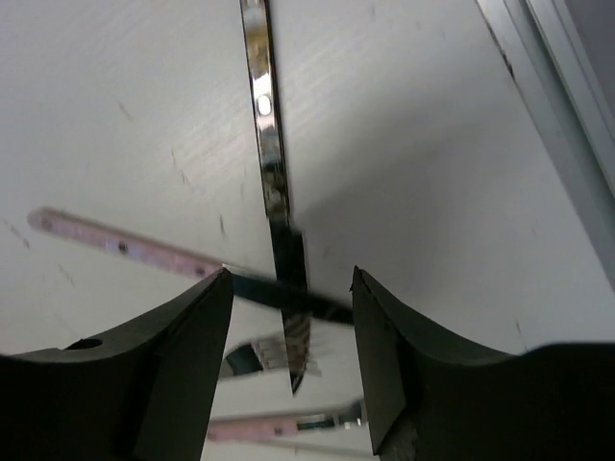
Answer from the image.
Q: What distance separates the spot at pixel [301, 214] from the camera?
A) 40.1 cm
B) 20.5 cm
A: B
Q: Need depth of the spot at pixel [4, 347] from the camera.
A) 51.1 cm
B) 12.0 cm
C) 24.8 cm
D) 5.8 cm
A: C
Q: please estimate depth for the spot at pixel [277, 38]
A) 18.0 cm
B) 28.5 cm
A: A
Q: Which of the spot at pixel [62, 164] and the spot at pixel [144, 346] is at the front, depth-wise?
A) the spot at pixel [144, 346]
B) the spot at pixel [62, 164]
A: A
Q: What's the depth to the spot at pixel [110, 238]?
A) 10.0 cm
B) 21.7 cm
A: B
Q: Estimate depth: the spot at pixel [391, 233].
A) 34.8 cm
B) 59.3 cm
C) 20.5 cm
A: C
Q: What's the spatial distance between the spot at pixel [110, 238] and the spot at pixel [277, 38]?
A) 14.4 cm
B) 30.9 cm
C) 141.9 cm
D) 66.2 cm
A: A
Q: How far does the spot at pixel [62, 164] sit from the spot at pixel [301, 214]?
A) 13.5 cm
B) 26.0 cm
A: A
